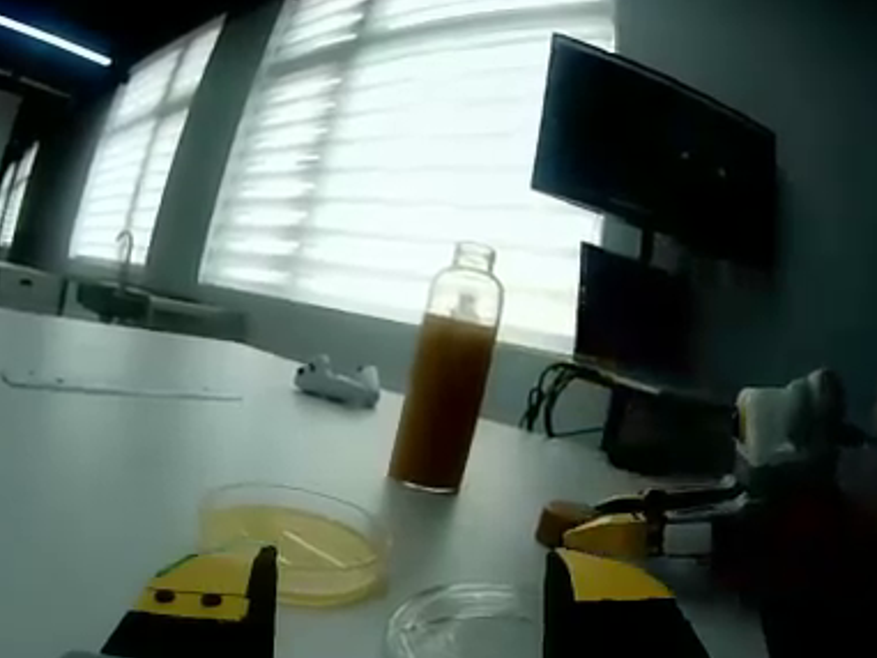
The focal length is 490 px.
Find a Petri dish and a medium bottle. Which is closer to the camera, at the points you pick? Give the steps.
Petri dish: at (328, 539), depth ≈ 25.5 cm
Medium bottle: at (466, 297), depth ≈ 40.9 cm
Compare the depths: 25.5 < 40.9
Closer: Petri dish
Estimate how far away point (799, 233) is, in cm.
86.4
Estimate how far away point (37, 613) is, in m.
0.129
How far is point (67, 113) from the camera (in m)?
3.844
